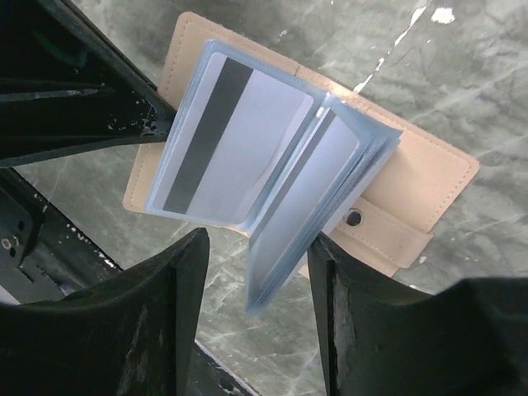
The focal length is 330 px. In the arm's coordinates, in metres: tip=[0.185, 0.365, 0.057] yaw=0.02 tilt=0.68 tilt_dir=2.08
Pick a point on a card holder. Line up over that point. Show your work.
Card holder: pixel (404, 205)
Going straight down, the gripper lands at: (268, 227)
Gap right in the picture: about 0.060 m
Gap up in the picture: about 0.006 m
Picture right, in the arm's axes = (cos(yaw), sin(yaw)) = (cos(0.02), sin(0.02)) = (1.000, 0.020)
Picture up, in the arm's axes = (-sin(yaw), cos(yaw)) = (-0.020, 1.000)
Move = gap right * picture right + gap up * picture up = 0.060 * (1.000, 0.020) + 0.006 * (-0.020, 1.000) = (0.060, 0.007) m
Goal = tip + move = (0.185, 0.365) + (0.060, 0.007) = (0.245, 0.372) m
Distance to move = sqrt(0.060^2 + 0.007^2) = 0.060 m
Lined up before the move (within 0.02 m)? 0.060 >= 0.02, so no
